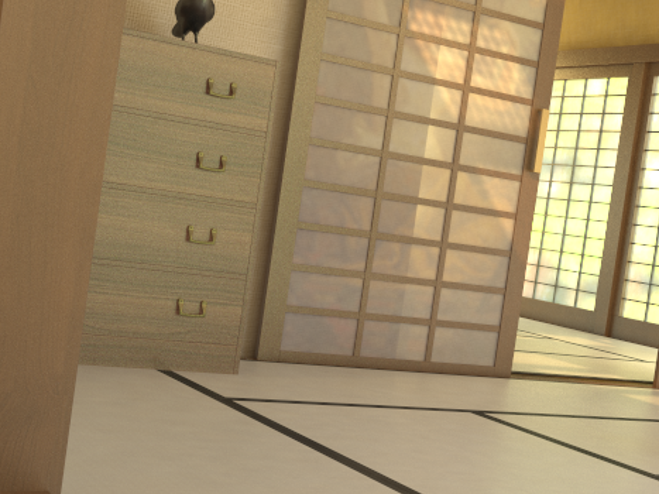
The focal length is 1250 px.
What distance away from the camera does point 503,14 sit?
18.8 feet

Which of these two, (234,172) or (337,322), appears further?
(337,322)

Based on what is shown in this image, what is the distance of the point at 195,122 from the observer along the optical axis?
463 cm

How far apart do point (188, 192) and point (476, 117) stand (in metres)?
1.66

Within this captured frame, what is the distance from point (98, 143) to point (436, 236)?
3.70 meters

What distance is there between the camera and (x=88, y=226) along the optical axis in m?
2.11

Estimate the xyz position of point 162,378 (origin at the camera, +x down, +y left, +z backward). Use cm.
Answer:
(46, 57, -443)

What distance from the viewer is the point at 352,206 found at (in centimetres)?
549

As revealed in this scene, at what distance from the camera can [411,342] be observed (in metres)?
5.68

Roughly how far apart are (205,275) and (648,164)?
594cm

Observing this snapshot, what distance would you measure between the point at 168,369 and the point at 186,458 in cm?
154

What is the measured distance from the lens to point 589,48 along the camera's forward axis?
10485 millimetres

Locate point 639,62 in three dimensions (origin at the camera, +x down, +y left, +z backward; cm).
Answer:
(-148, -249, -990)

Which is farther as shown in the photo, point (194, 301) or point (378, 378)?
point (378, 378)

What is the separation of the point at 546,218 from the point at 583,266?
0.71 meters

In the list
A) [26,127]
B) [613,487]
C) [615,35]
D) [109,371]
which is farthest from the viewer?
[615,35]

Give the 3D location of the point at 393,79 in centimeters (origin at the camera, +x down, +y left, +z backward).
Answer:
(-73, -28, -552)

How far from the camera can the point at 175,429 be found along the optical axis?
350 centimetres

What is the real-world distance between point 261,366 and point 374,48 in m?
1.47

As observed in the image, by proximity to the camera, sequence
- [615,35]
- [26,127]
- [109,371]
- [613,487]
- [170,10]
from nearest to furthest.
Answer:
[26,127] < [613,487] < [109,371] < [170,10] < [615,35]

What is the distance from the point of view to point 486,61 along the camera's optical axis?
5.73 metres

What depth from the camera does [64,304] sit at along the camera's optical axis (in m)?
2.10

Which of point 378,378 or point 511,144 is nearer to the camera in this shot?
point 378,378
